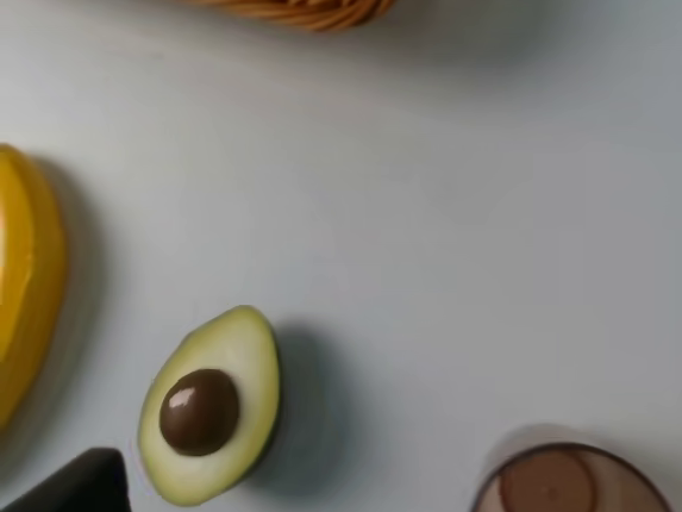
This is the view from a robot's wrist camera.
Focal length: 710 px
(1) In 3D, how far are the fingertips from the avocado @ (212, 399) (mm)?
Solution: 198 millimetres
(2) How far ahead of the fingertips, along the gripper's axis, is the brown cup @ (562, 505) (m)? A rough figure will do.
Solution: 0.09 metres
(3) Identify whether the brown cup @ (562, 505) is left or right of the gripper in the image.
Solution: right
